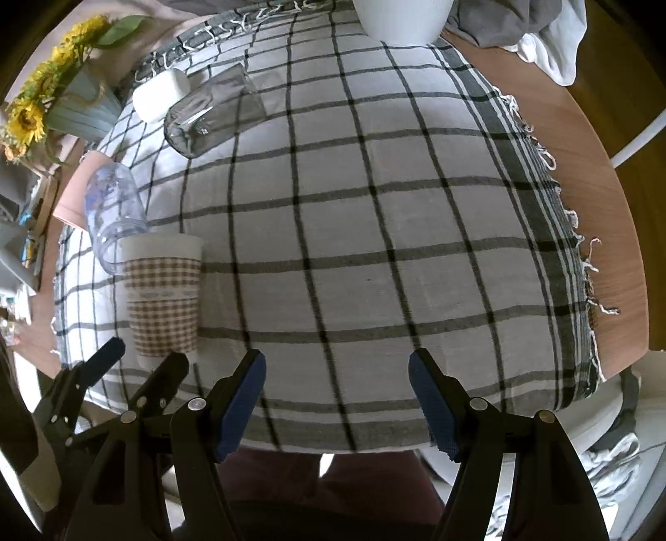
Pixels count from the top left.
Camera-to-pixel (363,178) range? Give it in inches.
Answer:
7.3
Camera-to-pixel (135,260) range? Give it in inches.
Answer:
5.2
Camera-to-pixel (479,286) range? Give it in inches.
Answer:
6.4
